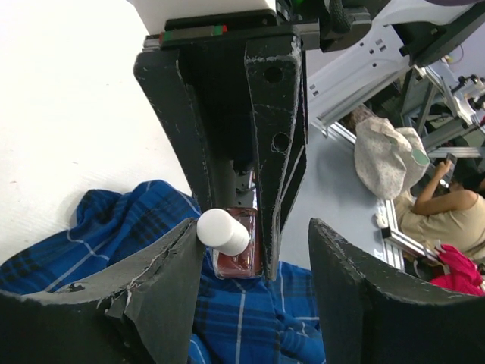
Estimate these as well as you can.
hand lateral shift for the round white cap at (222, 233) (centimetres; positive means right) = -1.3
